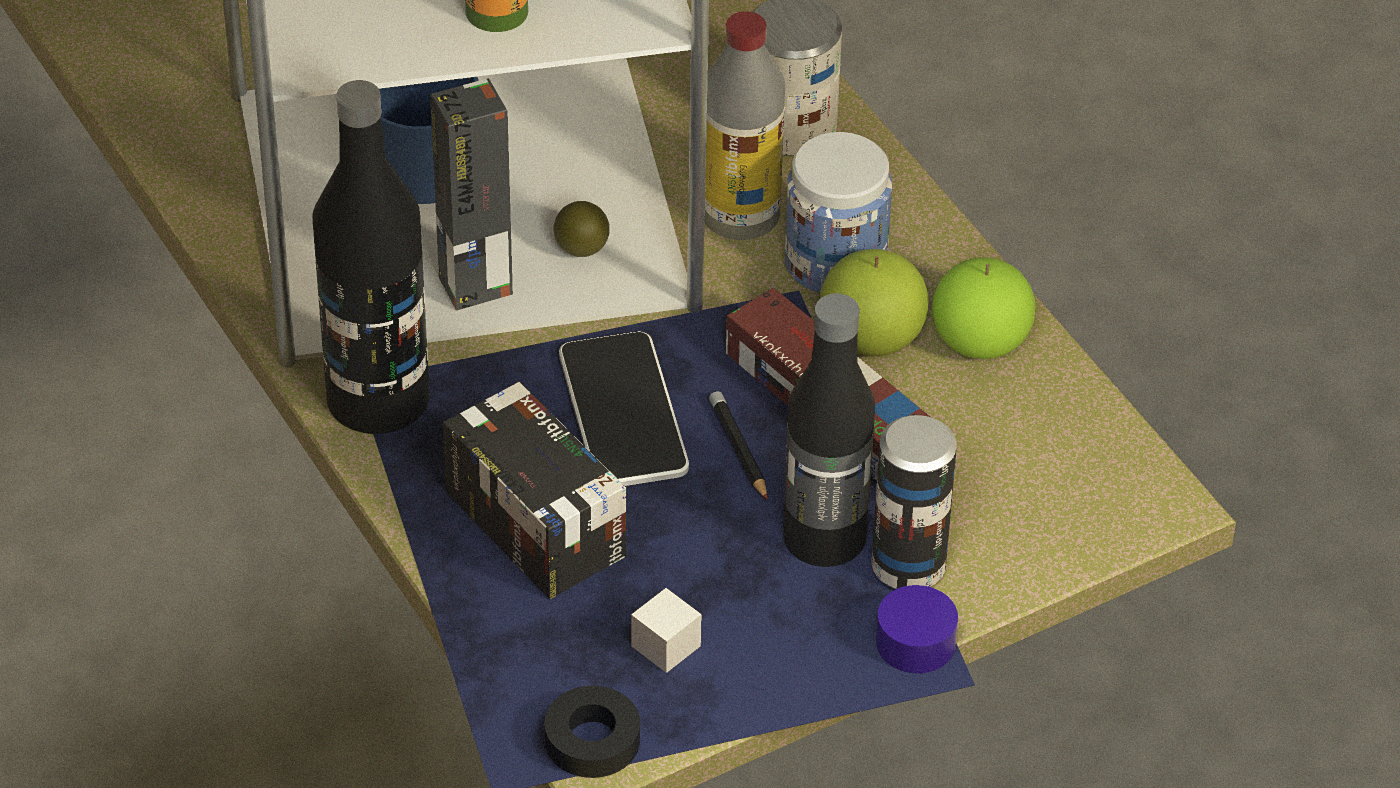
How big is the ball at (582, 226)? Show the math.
Real span ≈ 4.2 cm
Endpoints: (582, 201), (582, 256)
Apparent span = 256 - 201 = 55 px
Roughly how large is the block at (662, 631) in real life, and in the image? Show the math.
Real span ≈ 5.0 cm
Endpoints: (638, 651), (693, 608)
Apparent span = sqrt((693 - 638)^2 + (651 - 608)^2) = 70 px
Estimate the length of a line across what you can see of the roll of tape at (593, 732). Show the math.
Real span ≈ 6.4 cm
Endpoints: (545, 732), (639, 732)
Apparent span = 639 - 545 = 94 px
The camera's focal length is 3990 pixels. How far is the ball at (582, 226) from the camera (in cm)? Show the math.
Depth = focal length * real span / apparent span = 3990 * 4.2 / 55 = 304.7 cm
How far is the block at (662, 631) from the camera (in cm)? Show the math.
Depth = focal length * real span / apparent span = 3990 * 5.0 / 70 = 285.0 cm
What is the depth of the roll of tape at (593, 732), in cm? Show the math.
Depth = focal length * real span / apparent span = 3990 * 6.4 / 94 = 271.7 cm
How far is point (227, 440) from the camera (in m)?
3.96
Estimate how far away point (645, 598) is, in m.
2.82
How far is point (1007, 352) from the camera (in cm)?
296.4
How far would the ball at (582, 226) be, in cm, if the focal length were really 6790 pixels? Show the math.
Depth = focal length * real span / apparent span = 6790 * 4.2 / 55 = 518.5 cm
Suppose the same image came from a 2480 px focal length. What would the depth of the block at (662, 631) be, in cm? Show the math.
Depth = focal length * real span / apparent span = 2480 * 5.0 / 70 = 177.1 cm
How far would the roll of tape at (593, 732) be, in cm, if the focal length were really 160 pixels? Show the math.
Depth = focal length * real span / apparent span = 160 * 6.4 / 94 = 10.9 cm
